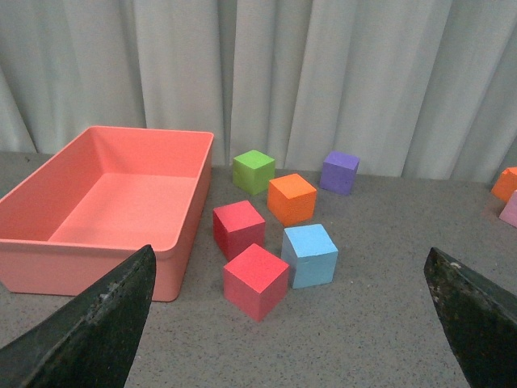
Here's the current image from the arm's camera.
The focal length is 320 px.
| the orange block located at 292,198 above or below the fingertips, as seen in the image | above |
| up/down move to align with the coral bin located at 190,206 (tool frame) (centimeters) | down: 15.9 |
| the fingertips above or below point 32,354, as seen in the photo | above |
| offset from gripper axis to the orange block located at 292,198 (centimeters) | right: 4.6, down: 19.7 |
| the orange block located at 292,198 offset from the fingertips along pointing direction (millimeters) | 380 |
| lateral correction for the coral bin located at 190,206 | left |
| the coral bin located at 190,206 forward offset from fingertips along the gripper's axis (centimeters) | 29.1 |
